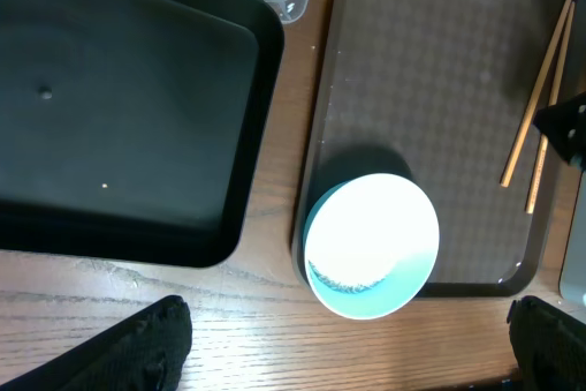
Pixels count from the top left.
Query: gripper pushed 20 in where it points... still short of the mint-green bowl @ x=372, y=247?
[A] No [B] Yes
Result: A
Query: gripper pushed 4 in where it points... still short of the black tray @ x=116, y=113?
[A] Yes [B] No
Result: A
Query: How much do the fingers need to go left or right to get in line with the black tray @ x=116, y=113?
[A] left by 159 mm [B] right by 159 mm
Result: A
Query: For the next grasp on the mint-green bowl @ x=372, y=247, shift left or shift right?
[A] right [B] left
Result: A
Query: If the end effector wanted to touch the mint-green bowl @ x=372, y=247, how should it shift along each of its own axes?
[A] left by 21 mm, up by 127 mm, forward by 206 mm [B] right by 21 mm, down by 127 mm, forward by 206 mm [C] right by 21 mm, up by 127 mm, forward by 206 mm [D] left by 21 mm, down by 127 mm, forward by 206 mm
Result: B
